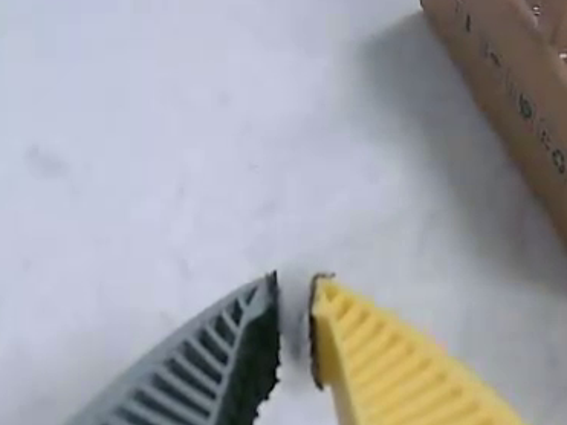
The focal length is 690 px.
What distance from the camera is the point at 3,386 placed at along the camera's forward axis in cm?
21.0

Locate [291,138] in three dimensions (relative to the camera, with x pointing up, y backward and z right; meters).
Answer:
(0.027, -0.254, 0.003)

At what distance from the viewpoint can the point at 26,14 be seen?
31.9 cm

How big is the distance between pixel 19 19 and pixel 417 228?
211 millimetres

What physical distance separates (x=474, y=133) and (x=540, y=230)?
46 mm

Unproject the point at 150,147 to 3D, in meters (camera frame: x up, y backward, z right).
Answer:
(0.024, -0.260, -0.050)

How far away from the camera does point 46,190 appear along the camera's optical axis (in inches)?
9.96

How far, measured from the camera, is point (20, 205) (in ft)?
0.821

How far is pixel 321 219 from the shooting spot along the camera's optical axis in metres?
0.231

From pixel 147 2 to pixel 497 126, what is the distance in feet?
0.557

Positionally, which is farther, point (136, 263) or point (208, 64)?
point (208, 64)

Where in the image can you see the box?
(526, 106)

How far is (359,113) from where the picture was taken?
0.257 metres

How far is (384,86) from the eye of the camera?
10.40 inches

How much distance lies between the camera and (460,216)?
22.4 centimetres
